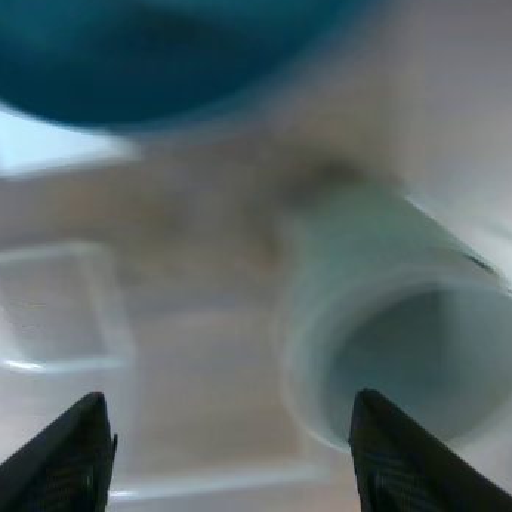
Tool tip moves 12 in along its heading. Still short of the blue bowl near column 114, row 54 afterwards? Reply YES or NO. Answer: NO
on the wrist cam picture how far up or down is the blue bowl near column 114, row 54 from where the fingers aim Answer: 2.3 in up
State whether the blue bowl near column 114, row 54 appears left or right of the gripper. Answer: left
